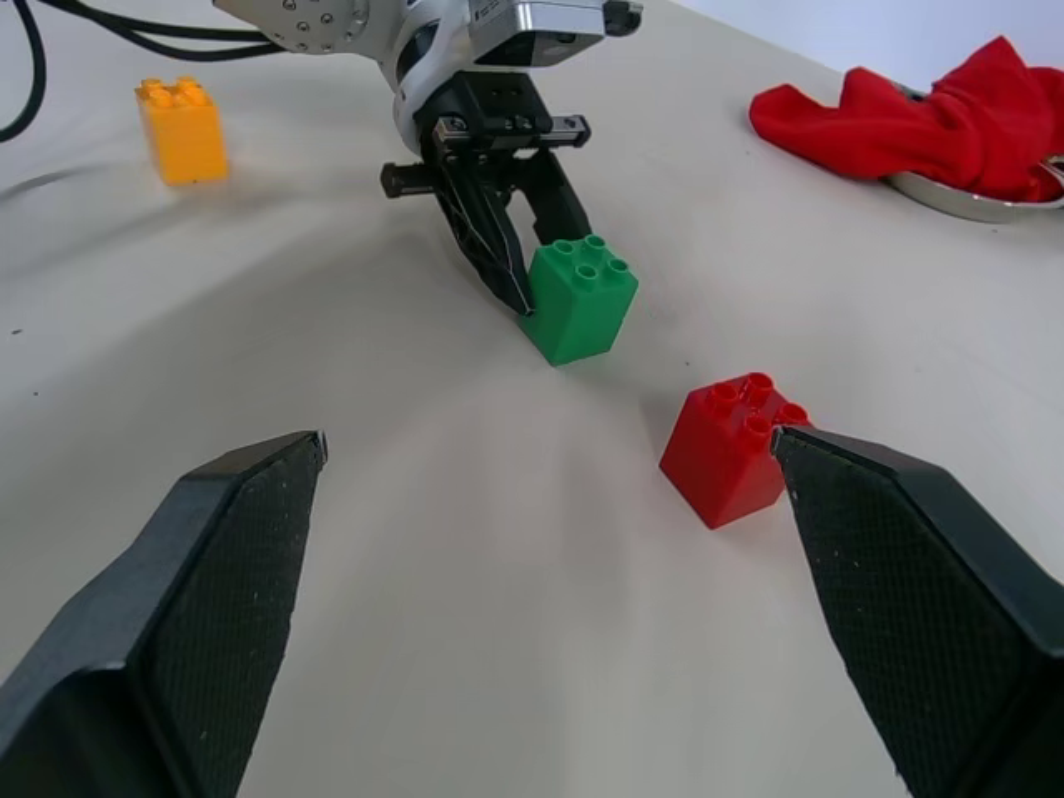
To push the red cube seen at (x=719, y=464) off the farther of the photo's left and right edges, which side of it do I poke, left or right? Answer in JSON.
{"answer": "right"}
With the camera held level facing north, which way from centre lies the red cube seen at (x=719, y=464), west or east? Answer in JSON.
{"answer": "east"}
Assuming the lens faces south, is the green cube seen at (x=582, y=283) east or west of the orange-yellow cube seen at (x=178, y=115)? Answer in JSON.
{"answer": "west"}
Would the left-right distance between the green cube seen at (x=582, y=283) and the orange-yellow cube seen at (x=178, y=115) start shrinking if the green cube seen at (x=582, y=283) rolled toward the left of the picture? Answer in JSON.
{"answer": "yes"}
